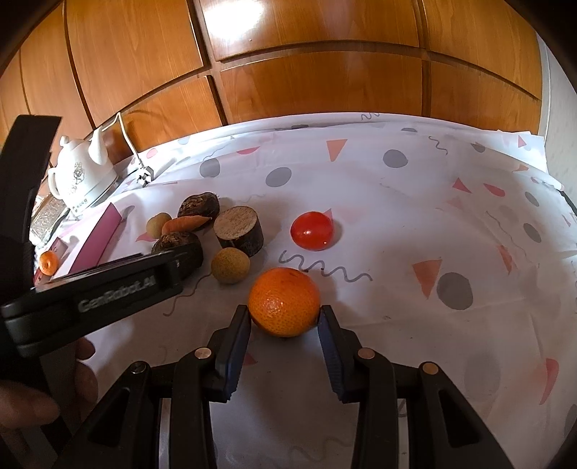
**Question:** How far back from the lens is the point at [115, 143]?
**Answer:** about 39.2 cm

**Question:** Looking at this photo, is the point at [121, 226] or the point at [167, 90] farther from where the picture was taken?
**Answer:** the point at [167, 90]

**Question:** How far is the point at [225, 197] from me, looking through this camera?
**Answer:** about 23.2 cm

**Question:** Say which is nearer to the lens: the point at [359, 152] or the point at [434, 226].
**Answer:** the point at [434, 226]

